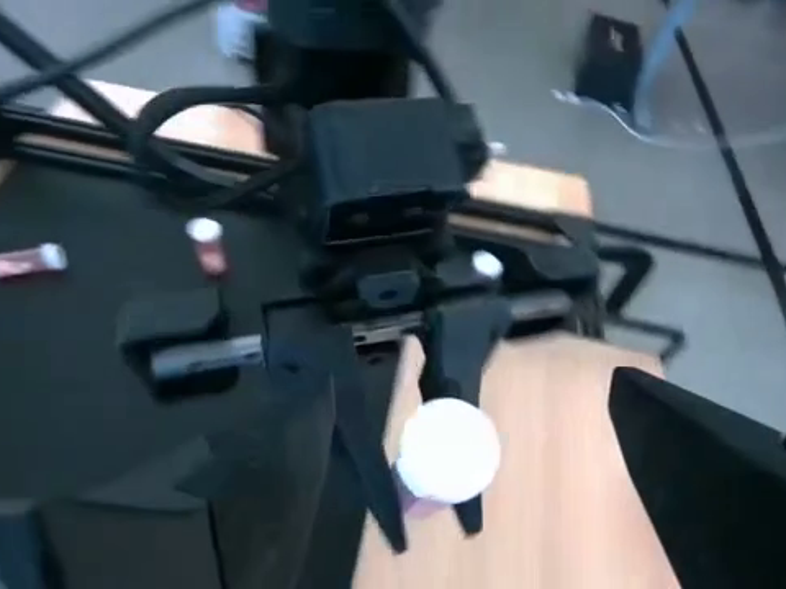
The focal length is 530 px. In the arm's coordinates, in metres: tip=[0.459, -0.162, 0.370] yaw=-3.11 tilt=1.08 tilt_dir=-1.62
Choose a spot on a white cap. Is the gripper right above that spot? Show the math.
White cap: pixel (447, 460)
Where the gripper would land: (439, 461)
Gap right in the picture ≈ 0.002 m
Gap up in the picture ≈ 0.001 m
Picture right, in the arm's axes = (cos(yaw), sin(yaw)) = (cos(-3.11), sin(-3.11)) = (-1.000, -0.032)
Picture up, in the arm's axes = (-sin(yaw), cos(yaw)) = (0.032, -1.000)
Move = gap right * picture right + gap up * picture up = 0.002 * (-1.000, -0.032) + 0.001 * (0.032, -1.000) = (-0.002, -0.001) m
Target = tip + move = (0.459, -0.162) + (-0.002, -0.001) = (0.457, -0.163) m
Distance to move = sqrt((-0.002)^2 + (-0.001)^2) = 0.002 m
Lined up (within 0.02 m)? 0.002 < 0.02, so yes
